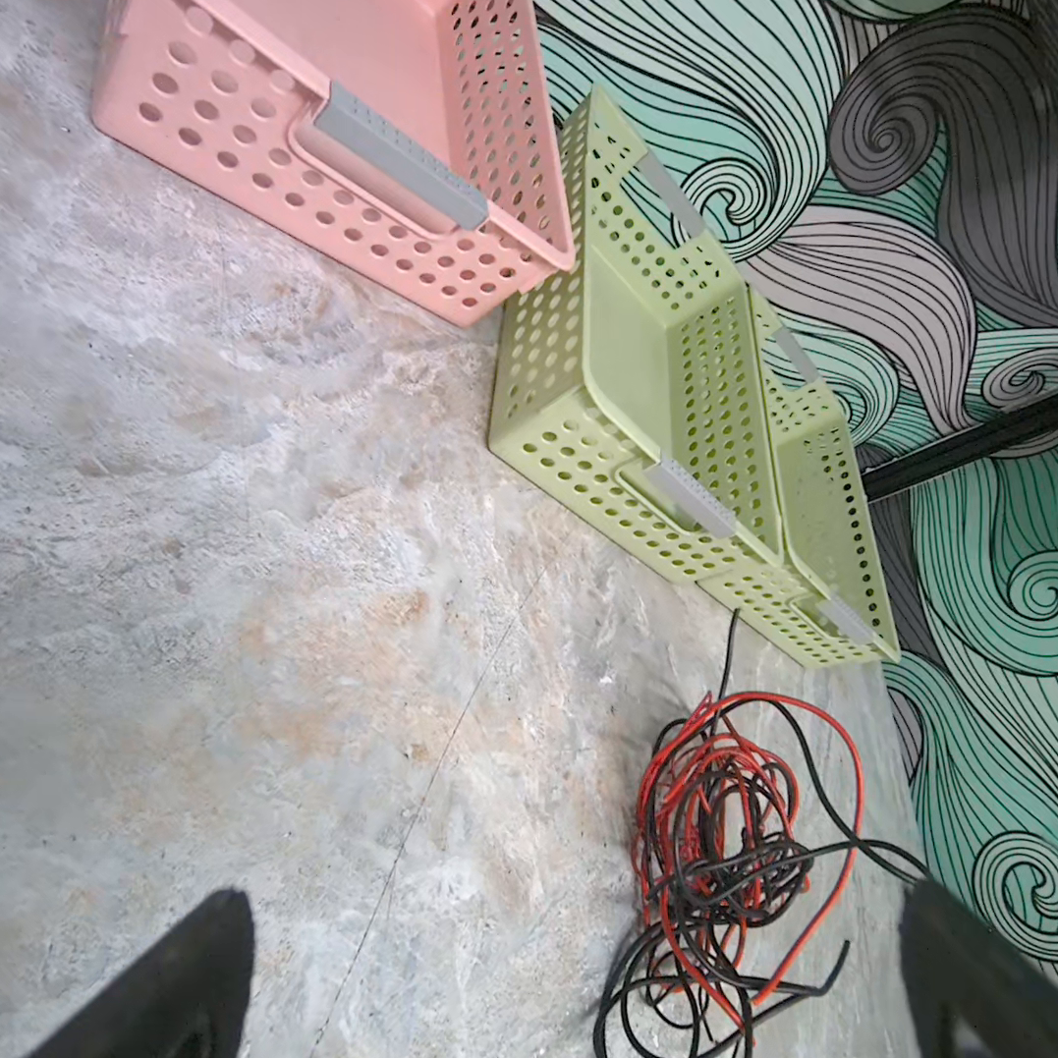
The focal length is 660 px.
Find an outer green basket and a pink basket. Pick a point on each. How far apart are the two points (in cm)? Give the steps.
Outer green basket: at (682, 492), depth: about 37.4 cm
Pink basket: at (237, 38), depth: about 23.1 cm
Difference in the image plane: about 22.7 cm
Depth difference = 37.4 - 23.1 = 14.3 cm
Total distance = sqrt(difference in the image plane^2 + depth difference^2) = sqrt(22.7^2 + 14.3^2) = 26.8 cm
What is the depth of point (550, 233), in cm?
36.7
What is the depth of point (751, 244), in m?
0.69
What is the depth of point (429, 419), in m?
0.35
